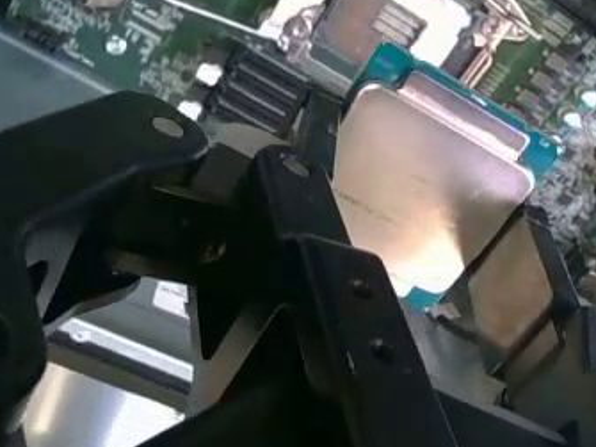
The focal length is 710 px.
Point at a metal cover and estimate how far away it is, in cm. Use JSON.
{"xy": [426, 193], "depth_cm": 14.3}
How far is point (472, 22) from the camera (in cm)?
30.4
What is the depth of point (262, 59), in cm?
31.0
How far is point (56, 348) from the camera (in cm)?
20.1
